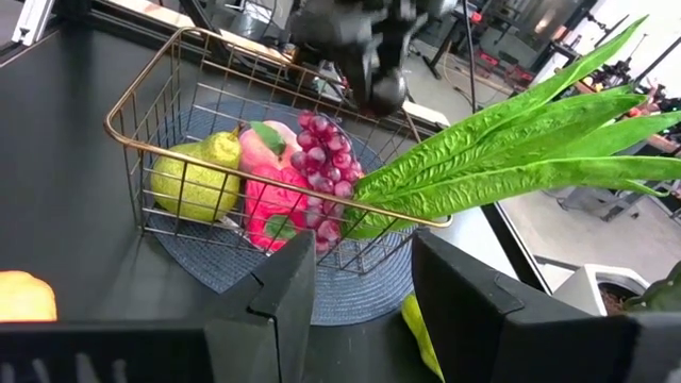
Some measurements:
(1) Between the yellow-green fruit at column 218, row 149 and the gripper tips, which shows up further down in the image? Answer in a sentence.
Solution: In the image, the gripper tips appear further down.
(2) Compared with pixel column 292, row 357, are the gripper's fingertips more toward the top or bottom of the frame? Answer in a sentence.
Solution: The gripper's fingertips are closer to the top edge than pixel column 292, row 357.
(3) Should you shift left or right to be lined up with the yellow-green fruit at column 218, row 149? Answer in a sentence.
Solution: With respect to the fingers, the yellow-green fruit at column 218, row 149 is located on the left.
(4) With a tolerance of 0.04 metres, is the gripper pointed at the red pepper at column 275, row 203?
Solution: Nope.
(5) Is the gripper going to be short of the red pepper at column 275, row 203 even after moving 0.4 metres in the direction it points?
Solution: Nope.
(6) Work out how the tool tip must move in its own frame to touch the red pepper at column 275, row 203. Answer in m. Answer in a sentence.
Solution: The TCP reaches the red pepper at column 275, row 203 after a tool-frame translation of 0.068 metres left, 0.069 metres down and 0.197 metres forward.
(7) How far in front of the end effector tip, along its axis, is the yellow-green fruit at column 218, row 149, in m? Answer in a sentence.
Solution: The remaining forward travel before the fingers are even with the yellow-green fruit at column 218, row 149 is 0.196 metres.
